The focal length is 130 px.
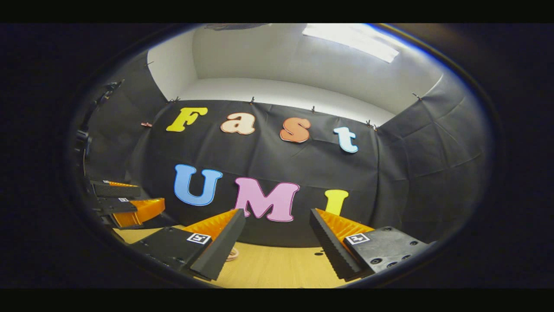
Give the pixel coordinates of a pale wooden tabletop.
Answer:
[277, 268]

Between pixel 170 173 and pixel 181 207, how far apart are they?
0.281m

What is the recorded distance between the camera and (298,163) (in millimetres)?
781

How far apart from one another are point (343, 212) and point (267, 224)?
1.655 ft

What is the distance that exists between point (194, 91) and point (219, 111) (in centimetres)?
102.7

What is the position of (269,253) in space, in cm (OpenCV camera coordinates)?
(-4.8, 63.4, 65.0)

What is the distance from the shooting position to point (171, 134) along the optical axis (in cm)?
71.1

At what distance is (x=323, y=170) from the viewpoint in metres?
0.785

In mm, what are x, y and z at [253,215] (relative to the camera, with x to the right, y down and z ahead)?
(-134, 319, 696)

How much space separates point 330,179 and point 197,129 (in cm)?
97.3

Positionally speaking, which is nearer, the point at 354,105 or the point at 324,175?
the point at 324,175

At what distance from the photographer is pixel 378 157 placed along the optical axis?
845mm

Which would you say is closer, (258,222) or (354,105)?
(258,222)

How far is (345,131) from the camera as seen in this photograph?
86.8 cm

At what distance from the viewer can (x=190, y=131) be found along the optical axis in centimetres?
73.9

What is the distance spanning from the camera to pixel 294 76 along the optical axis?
1.534m

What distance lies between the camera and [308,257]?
2.031 ft
